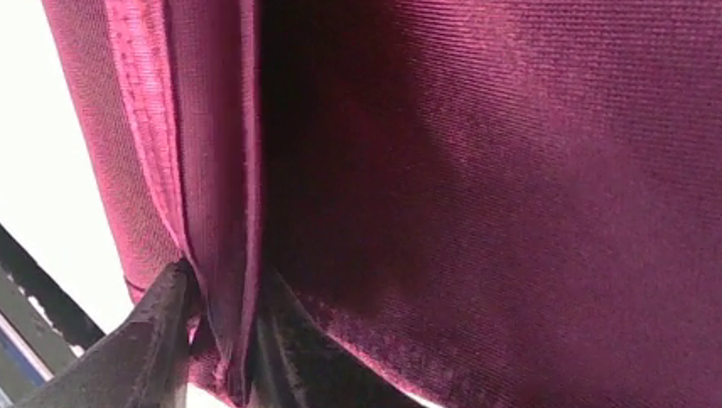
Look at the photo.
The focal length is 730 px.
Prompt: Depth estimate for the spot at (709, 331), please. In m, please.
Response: 0.101 meters

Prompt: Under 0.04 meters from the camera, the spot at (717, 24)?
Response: no

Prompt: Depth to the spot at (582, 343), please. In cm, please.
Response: 11.4 centimeters

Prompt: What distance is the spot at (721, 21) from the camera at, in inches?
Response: 3.2 inches

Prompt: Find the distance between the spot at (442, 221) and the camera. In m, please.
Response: 0.118 meters

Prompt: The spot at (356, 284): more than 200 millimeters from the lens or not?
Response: no

